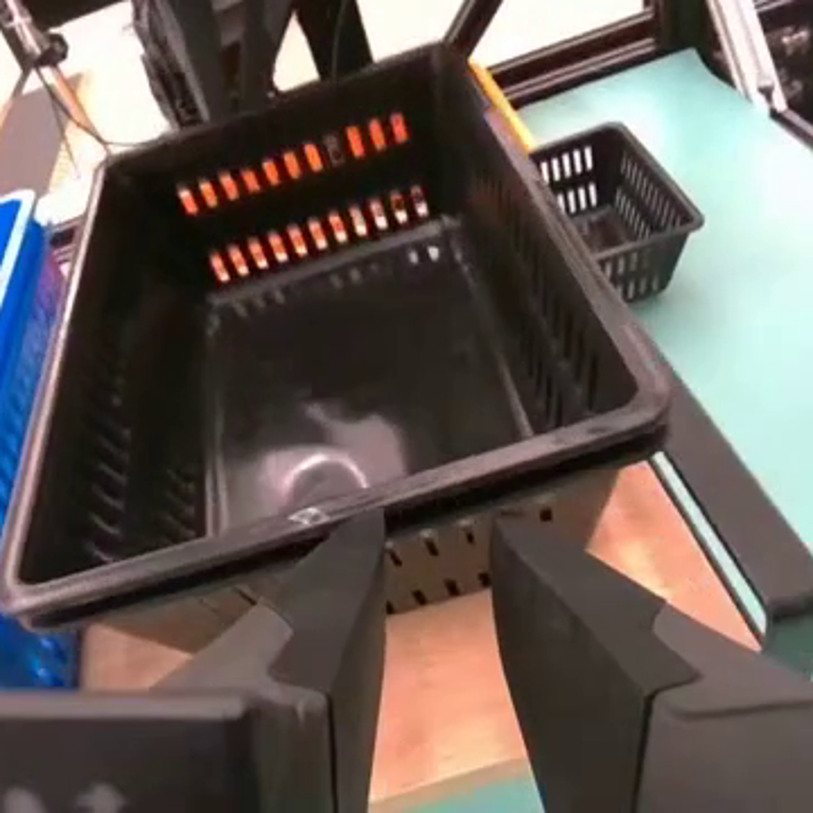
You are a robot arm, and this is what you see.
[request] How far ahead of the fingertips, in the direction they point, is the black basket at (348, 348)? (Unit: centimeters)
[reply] Approximately 11.7 centimeters.
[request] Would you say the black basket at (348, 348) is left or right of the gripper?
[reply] Going by the photo, left.
